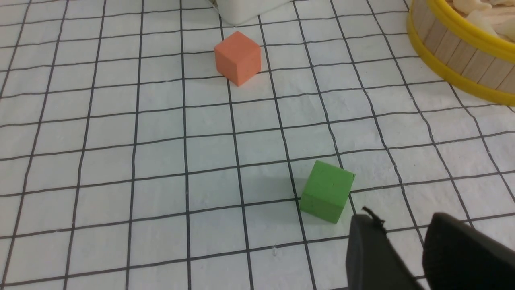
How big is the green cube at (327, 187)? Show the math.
Real size ≈ 4.6 cm
Edges: (316, 216), (336, 167)
Size in the image = sqrt((336 - 316)^2 + (216 - 167)^2) = 53 px
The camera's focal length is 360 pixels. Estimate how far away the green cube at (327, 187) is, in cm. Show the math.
Distance from the camera = focal length * real size / size in the image = 360 * 4.6 / 53 = 31.2 cm
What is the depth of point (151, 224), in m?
0.31
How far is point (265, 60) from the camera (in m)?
0.42
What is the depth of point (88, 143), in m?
0.35
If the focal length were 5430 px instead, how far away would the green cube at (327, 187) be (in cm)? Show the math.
Distance from the camera = focal length * real size / size in the image = 5430 * 4.6 / 53 = 471.3 cm
